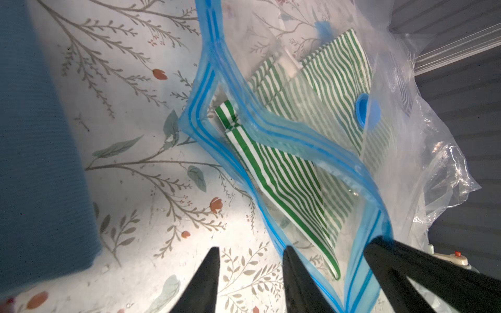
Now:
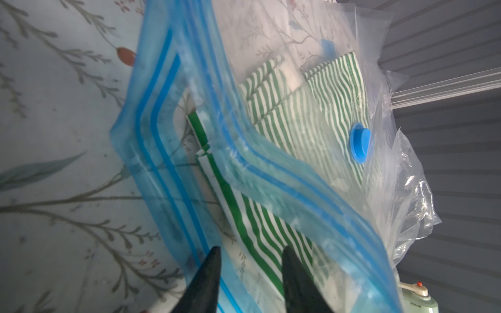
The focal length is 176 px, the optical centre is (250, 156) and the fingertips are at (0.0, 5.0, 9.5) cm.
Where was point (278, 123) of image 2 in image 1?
[280, 106]
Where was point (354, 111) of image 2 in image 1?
[358, 83]
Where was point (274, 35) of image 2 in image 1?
[265, 32]
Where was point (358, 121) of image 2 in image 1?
[363, 92]
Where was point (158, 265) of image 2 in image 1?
[191, 205]
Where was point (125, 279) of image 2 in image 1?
[173, 210]
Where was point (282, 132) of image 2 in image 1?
[286, 111]
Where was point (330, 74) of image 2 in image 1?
[329, 54]
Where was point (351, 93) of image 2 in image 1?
[352, 67]
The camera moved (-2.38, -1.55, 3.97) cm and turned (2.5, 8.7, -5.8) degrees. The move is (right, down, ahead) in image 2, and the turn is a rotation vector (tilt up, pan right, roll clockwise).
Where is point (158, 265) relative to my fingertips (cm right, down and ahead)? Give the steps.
Same point in image 1: (191, 205)
Lens distortion: small
With the camera's turn undone = (191, 205) rotated by (-2.5, -8.7, 5.8) degrees = (153, 209)
Parallax in y = 209 - 265 = -56 px
Pixels from centre = 209 - 156 = 53 px
Depth = (focal length * move down - pixels from centre * move ahead) / parallax = (176 * (-1.55) - 53 * 3.97) / (-56) = (-272.8 - 210.41) / (-56) = -483.21 / (-56) = 8.6 cm
Right of the camera ≈ -4.5 cm
Down from the camera ≈ 5.0 cm
Offset = (right, down, depth) - fingertips = (-4.5, 5.0, 8.6) - (0.0, 5.0, 9.5) = (-4.5, 0.0, -0.9) cm
Between the fingers? maybe
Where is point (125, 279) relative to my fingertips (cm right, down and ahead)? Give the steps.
Same point in image 1: (173, 210)
Lens distortion: small
With the camera's turn undone = (173, 210) rotated by (-2.5, -8.7, 5.8) degrees = (131, 213)
Parallax in y = 213 - 279 = -66 px
Pixels from centre = 213 - 156 = 57 px
Depth = (focal length * move down - pixels from centre * move ahead) / parallax = (176 * (-1.55) - 57 * 3.97) / (-66) = (-272.8 - 226.29) / (-66) = -499.09 / (-66) = 7.6 cm
Right of the camera ≈ -5.4 cm
Down from the camera ≈ 5.0 cm
Offset = (right, down, depth) - fingertips = (-5.4, 5.0, 7.6) - (0.0, 5.0, 9.5) = (-5.4, 0.0, -1.9) cm
Between the fingers? no
